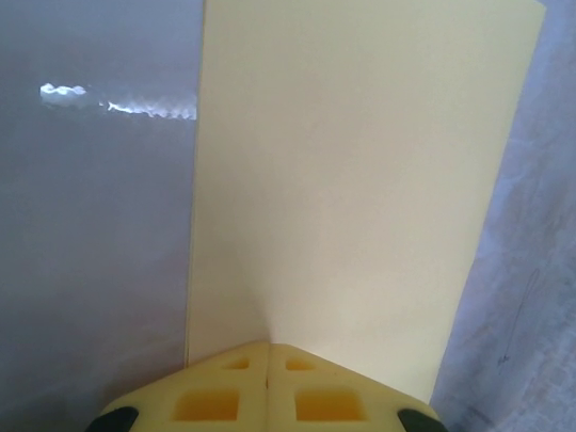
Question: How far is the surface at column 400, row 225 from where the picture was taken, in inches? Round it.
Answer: 4

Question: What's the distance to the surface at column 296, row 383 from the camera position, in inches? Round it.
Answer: 3

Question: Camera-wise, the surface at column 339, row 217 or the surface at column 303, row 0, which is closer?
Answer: surface at column 303, row 0

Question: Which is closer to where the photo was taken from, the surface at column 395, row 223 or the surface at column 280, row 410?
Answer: surface at column 280, row 410

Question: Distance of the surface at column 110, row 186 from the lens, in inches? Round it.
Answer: 2

